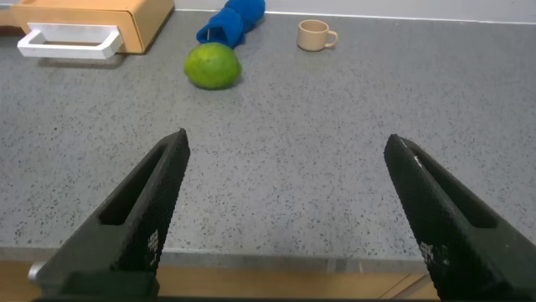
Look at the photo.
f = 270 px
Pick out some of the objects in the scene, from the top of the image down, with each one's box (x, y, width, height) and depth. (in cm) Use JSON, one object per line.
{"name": "blue cloth", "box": [197, 0, 68, 48], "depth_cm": 47.3}
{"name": "beige mug", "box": [297, 19, 41, 32], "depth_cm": 48.1}

